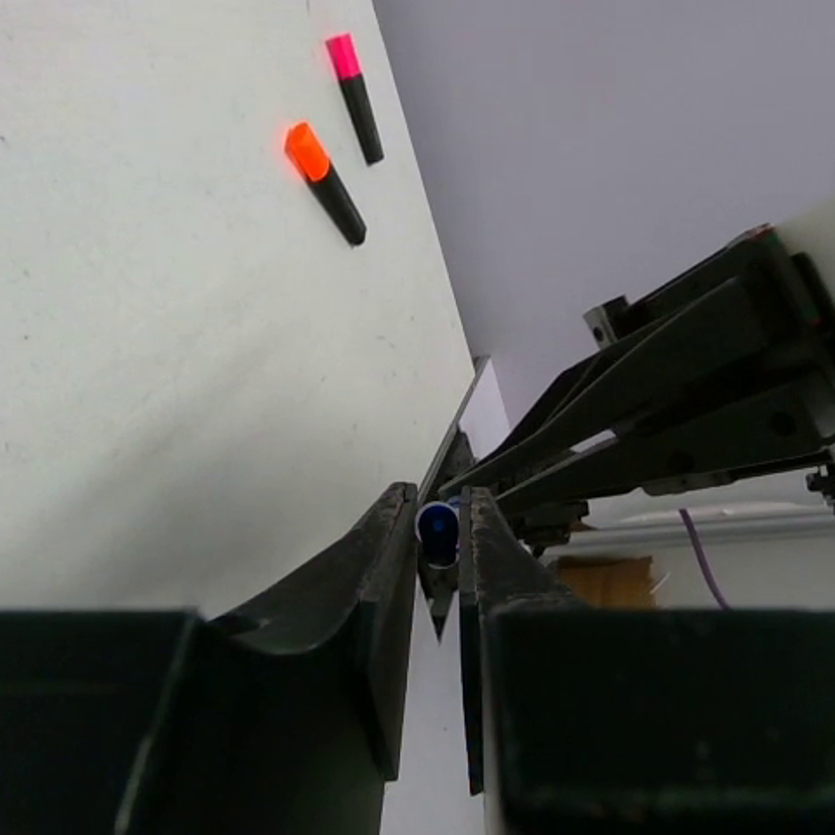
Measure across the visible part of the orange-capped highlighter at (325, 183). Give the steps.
True span ≈ 10.4 cm
Edges: (292, 129), (360, 242)
Span in pixels = √((360 - 292)² + (242 - 129)²) = 132 px
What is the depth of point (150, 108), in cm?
35.5
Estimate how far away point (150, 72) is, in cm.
35.8
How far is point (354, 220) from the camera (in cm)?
54.6
